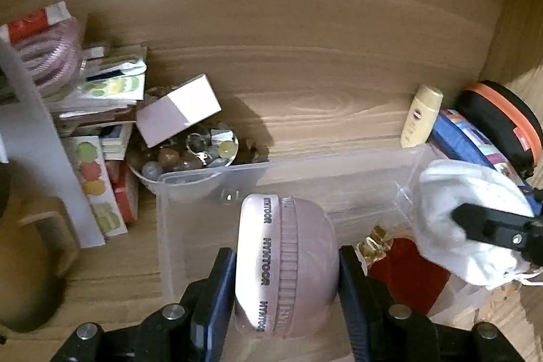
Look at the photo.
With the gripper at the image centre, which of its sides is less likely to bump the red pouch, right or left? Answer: left
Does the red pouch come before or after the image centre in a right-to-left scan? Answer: before
